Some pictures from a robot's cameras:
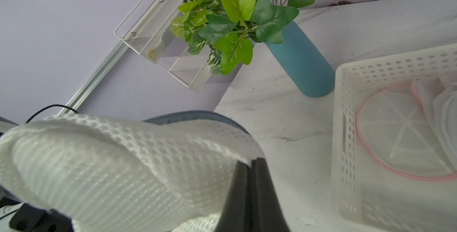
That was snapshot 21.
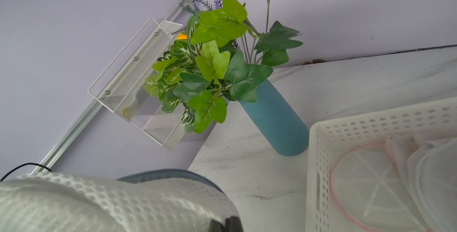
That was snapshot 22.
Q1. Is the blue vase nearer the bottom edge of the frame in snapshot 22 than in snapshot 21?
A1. yes

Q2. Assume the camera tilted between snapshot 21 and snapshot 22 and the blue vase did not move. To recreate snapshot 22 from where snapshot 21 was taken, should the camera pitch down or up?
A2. up

